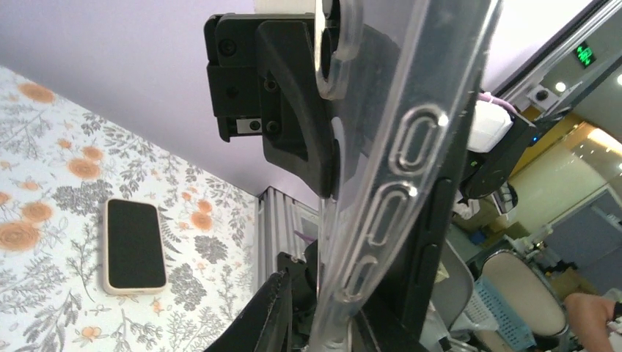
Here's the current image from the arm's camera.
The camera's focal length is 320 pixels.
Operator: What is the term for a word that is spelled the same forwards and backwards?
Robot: A palindrome
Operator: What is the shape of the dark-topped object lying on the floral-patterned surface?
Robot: A rounded rectangle
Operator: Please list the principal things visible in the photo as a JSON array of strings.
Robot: ["floral-patterned surface", "small dark-topped object with a pale edge", "black gripper parts", "translucent slotted strip", "chair", "light blue basket-like object", "person's arm", "green illuminated sign"]
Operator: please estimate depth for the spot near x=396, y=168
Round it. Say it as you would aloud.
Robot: Two inches
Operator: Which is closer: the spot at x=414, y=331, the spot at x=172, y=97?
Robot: The spot at x=414, y=331
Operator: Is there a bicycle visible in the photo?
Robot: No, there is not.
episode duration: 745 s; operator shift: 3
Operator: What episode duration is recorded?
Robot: 745 s
